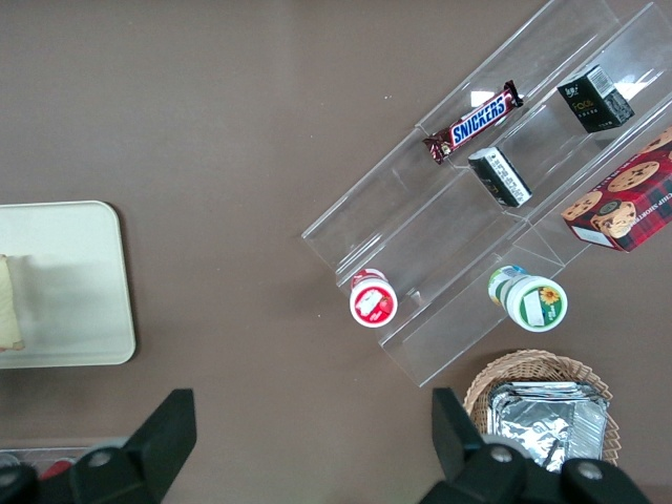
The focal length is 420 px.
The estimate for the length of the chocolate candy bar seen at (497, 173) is 0.07 m.
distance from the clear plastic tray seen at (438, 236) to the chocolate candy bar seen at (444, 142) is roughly 0.16 m
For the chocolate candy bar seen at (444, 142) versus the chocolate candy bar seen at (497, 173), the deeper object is the chocolate candy bar seen at (444, 142).
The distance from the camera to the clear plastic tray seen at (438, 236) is 0.63 m.
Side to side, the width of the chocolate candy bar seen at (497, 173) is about 0.04 m.
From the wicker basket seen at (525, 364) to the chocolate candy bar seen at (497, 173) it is 0.35 m.
